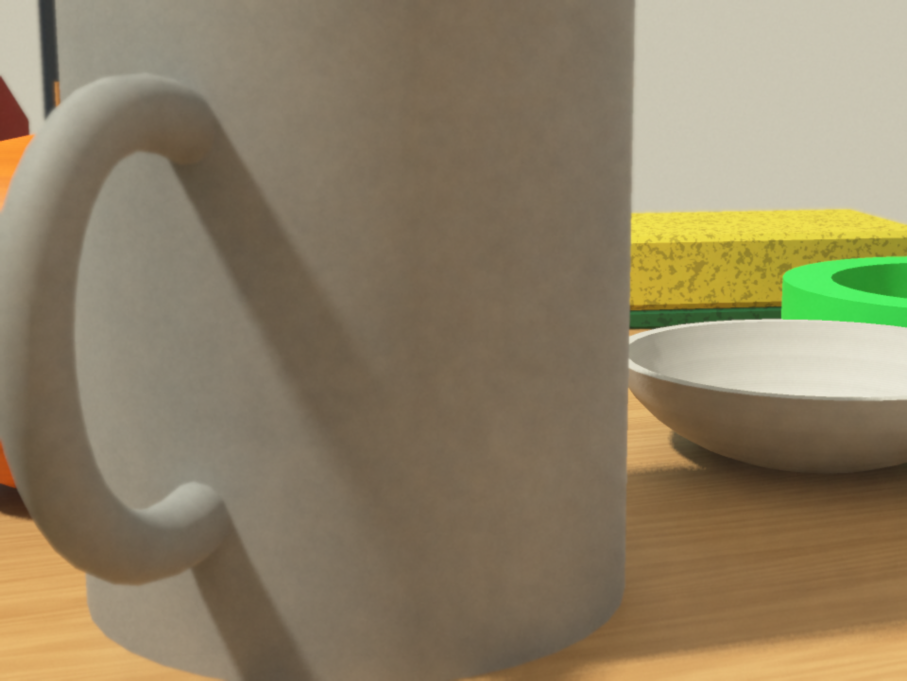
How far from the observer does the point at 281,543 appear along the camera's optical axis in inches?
8.30

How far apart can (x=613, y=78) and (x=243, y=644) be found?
97 millimetres

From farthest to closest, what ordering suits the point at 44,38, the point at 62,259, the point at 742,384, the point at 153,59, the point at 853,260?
the point at 44,38
the point at 853,260
the point at 742,384
the point at 153,59
the point at 62,259

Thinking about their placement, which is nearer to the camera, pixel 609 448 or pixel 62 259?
pixel 62 259

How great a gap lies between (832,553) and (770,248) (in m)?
0.225

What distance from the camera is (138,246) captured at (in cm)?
21.2

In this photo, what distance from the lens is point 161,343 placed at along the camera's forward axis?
0.212 meters

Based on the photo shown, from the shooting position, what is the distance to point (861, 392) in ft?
1.188

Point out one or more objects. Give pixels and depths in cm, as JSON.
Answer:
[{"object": "bowl", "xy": [782, 370], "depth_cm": 37.1}]

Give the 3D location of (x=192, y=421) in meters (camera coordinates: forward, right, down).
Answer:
(0.212, -0.036, 0.011)

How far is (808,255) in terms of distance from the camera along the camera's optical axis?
0.484 meters

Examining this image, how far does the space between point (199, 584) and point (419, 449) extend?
38mm

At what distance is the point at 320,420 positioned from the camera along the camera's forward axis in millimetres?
207

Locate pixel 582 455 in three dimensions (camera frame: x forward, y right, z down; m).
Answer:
(0.226, 0.019, 0.017)

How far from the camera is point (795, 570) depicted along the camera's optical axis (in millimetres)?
261

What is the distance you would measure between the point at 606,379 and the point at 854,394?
15.1cm

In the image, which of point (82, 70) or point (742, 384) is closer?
point (82, 70)

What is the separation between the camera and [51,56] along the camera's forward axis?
123.35 inches
